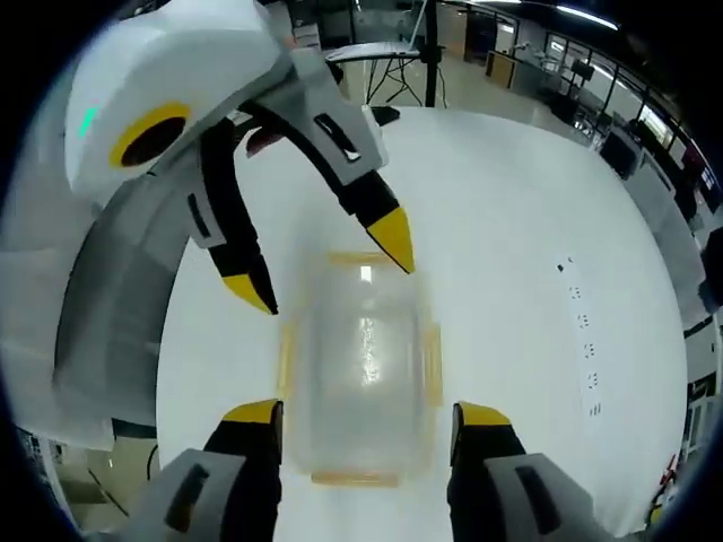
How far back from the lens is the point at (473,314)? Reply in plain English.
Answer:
From where the picture was taken, the point at (473,314) is about 9.6 inches away.
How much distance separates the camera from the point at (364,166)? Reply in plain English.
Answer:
The distance from the camera to the point at (364,166) comes out to 3.8 inches.
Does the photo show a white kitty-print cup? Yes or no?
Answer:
no
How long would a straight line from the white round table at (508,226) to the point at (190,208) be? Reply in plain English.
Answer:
The 3D distance between the white round table at (508,226) and the point at (190,208) comes to 14.4 inches.
